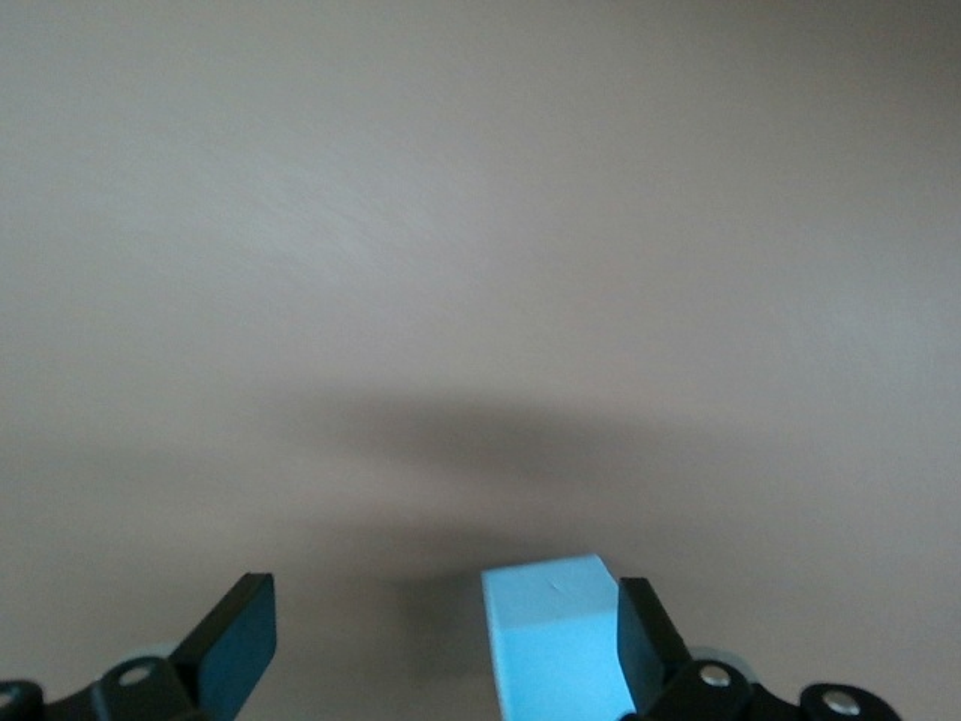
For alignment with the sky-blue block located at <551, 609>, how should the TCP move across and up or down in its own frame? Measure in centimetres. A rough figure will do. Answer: right 4cm and down 5cm
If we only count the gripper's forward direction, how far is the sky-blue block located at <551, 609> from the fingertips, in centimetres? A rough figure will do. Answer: 8cm
